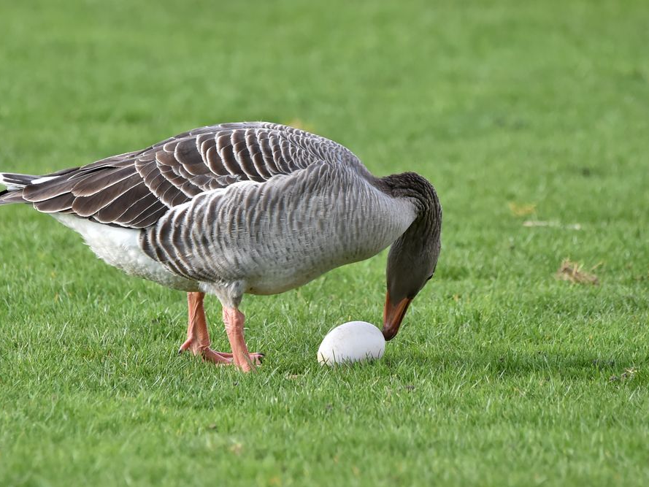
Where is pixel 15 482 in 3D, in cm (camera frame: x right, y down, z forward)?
(-149, 115, 867)

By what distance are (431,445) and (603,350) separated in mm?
3586

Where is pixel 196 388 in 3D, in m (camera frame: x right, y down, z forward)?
(-0.82, 0.93, 11.49)

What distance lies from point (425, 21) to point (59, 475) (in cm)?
3307

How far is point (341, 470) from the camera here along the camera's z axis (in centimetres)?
911

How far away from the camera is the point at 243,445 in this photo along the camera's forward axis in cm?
960

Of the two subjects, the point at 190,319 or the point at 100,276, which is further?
the point at 100,276

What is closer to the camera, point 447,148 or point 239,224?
point 239,224

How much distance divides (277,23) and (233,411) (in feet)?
110

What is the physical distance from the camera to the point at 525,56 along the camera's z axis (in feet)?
121

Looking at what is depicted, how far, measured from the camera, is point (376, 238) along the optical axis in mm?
12542

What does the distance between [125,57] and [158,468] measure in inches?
1106

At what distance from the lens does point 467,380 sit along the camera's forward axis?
1194cm

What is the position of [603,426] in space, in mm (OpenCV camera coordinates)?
(1593, 1047, 10262)

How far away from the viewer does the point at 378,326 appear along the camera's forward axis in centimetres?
1446

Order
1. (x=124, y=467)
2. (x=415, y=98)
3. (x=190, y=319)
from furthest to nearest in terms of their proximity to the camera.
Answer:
1. (x=415, y=98)
2. (x=190, y=319)
3. (x=124, y=467)

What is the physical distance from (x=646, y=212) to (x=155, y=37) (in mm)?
21219

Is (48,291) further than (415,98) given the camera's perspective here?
No

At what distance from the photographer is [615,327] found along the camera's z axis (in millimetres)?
14040

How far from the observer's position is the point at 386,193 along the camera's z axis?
1297 cm

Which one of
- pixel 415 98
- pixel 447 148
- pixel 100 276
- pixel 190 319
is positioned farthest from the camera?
pixel 415 98

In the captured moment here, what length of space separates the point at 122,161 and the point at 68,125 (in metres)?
16.0

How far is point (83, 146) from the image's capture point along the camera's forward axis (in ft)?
87.1
